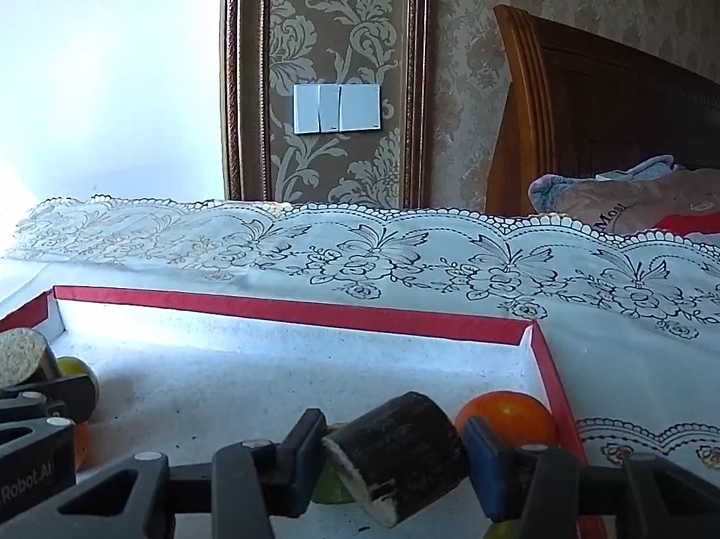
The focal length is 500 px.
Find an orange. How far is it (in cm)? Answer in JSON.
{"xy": [517, 418], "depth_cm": 19.0}
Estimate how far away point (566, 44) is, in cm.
107.8
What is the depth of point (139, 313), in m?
0.28
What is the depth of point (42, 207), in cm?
59.1
